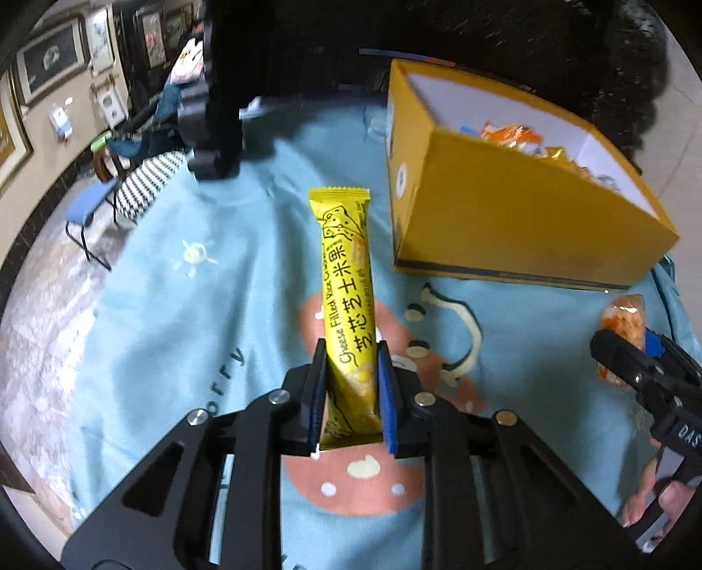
Question: Give me the range from the camera to the striped stool seen at <145, 184>. Answer in inches.
Answer: 27.1 inches

Question: Give me the range from the camera to the point at <138, 363>. Answer in inches.
Answer: 5.8 inches

Question: Give me the range from the camera to the open box seen at <518, 210>. Answer in inches.
Answer: 5.6 inches

Question: Give me the range from the camera to the light blue tablecloth seen at <175, 307>. Answer in inches.
Answer: 7.0 inches

Question: Give me the range from the camera to the point at <274, 76>. Answer in inches.
Answer: 12.2 inches

Question: Give me the range from the camera to the point at <282, 221>. Answer in inches.
Answer: 8.8 inches

